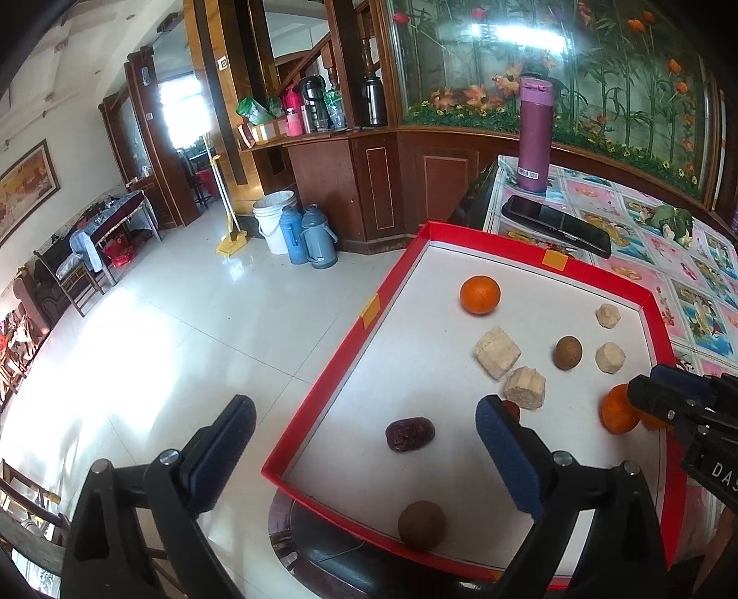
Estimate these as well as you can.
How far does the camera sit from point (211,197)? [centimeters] Approximately 315 centimeters.
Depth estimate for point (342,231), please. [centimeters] Approximately 163 centimeters.
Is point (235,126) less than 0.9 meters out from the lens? No.
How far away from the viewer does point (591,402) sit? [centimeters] Approximately 14 centimeters.
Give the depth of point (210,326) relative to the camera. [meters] Approximately 1.43 meters.
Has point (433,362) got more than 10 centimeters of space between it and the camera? Yes.
